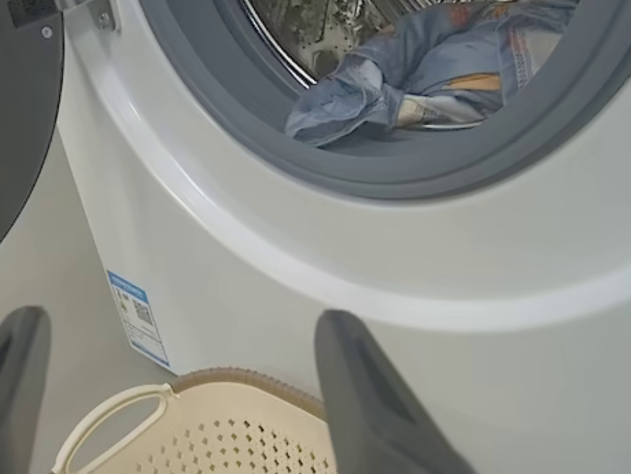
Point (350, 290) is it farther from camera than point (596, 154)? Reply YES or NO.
YES

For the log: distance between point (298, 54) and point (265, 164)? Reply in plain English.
They're about 4.3 inches apart.

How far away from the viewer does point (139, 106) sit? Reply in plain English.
That's 21.1 inches.

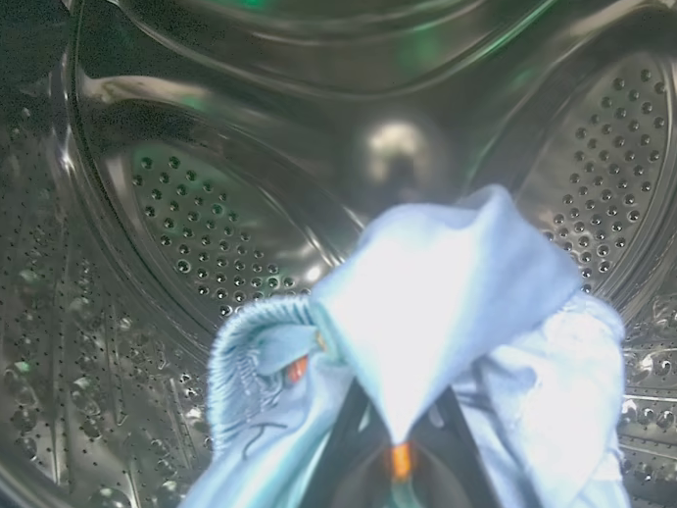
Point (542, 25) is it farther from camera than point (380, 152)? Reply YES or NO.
NO

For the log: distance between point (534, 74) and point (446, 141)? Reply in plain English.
They're about 3.2 inches apart.

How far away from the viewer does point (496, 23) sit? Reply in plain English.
That's 13.3 inches.

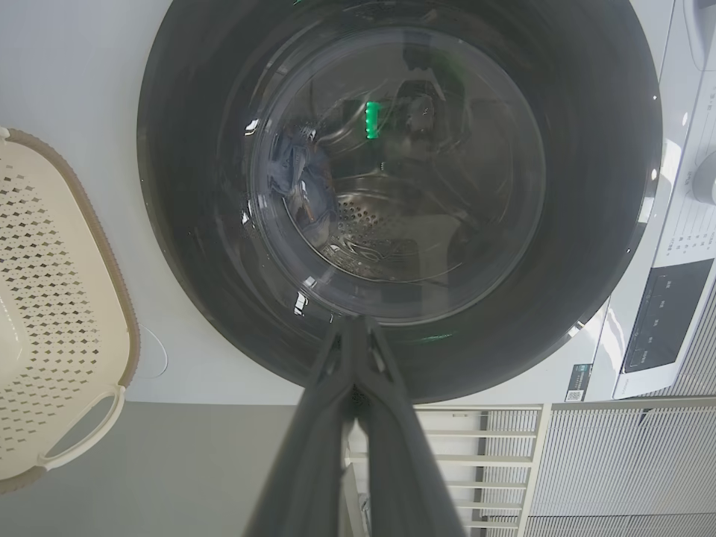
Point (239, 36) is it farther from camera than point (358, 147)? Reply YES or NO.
NO

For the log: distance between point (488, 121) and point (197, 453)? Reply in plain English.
They're about 33.8 inches apart.

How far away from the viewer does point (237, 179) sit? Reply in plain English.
That's 14.9 inches.

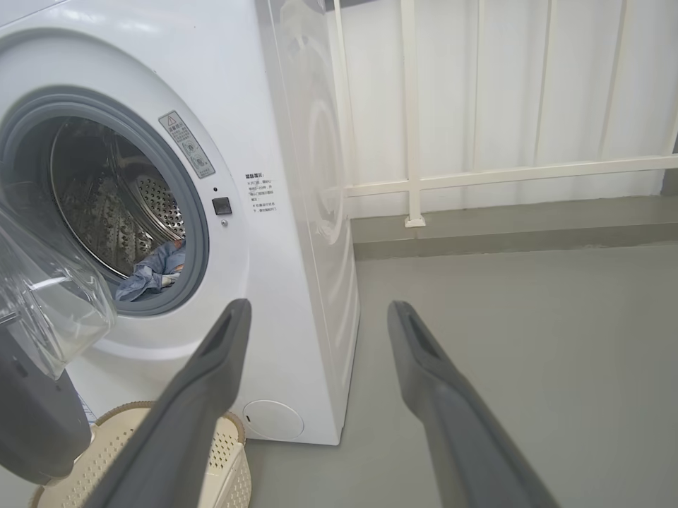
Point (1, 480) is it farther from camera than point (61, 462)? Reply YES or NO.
YES

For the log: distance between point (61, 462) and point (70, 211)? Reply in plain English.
They're about 19.4 inches apart.

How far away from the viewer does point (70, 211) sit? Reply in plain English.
That's 23.3 inches.

